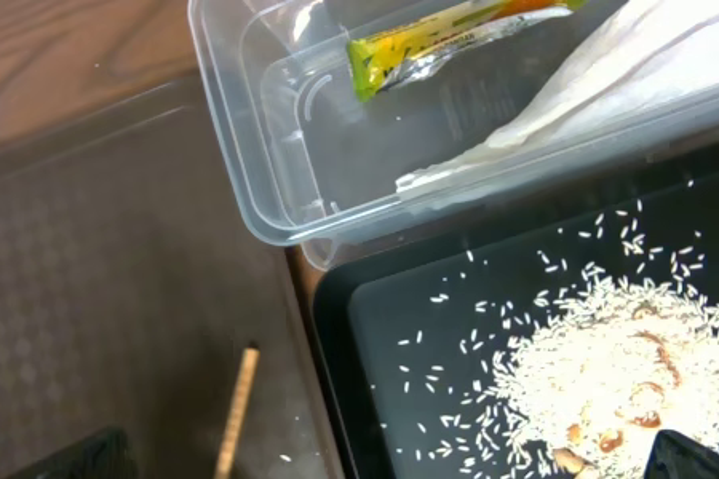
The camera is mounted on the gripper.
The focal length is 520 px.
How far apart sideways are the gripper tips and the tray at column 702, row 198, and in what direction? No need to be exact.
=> To line the gripper up with the tray at column 702, row 198, it needs to move 17 centimetres to the right.
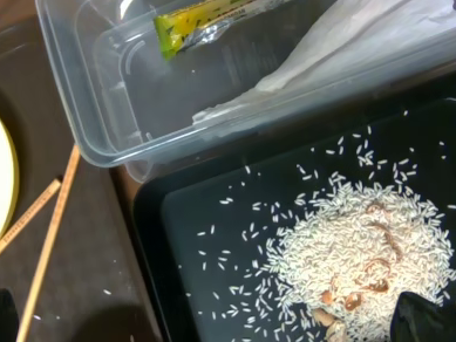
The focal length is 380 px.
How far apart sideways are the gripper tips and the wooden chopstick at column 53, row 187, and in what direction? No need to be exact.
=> To line the gripper up with the wooden chopstick at column 53, row 187, it needs to move 13 centimetres to the left.
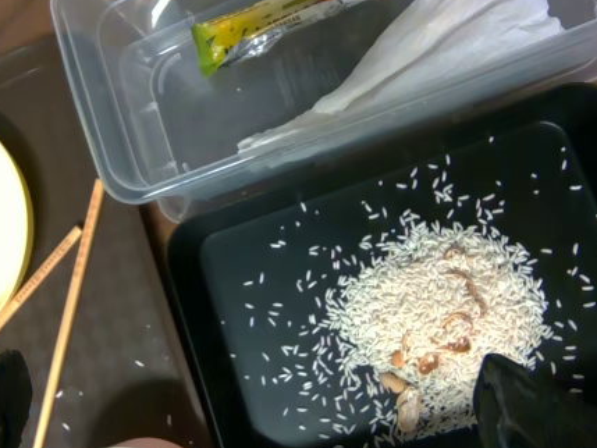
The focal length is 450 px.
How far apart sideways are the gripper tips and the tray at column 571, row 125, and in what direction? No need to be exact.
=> To line the gripper up with the tray at column 571, row 125, it needs to move 20 centimetres to the right.
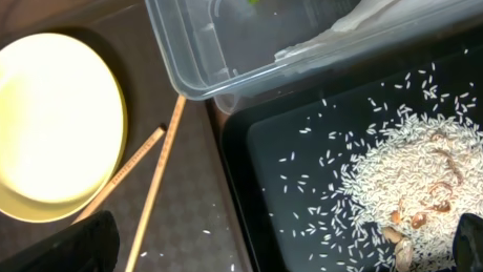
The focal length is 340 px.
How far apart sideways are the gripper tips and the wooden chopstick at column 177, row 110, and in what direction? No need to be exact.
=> To line the gripper up with the wooden chopstick at column 177, row 110, it needs to move 10 centimetres to the left.
